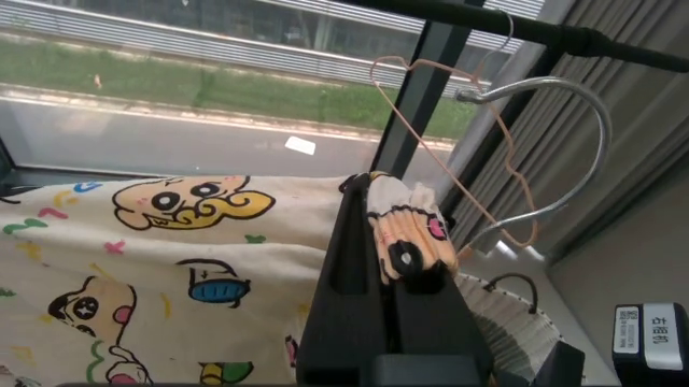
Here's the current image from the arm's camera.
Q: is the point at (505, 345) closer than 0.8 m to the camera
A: No.
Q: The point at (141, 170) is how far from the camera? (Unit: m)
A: 1.411 m.
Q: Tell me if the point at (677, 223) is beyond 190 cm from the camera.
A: No.
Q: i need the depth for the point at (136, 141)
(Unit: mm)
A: 1322 mm.
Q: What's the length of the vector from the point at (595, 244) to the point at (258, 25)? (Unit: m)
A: 1.677 m.
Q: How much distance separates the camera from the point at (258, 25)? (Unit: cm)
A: 110.5 cm.
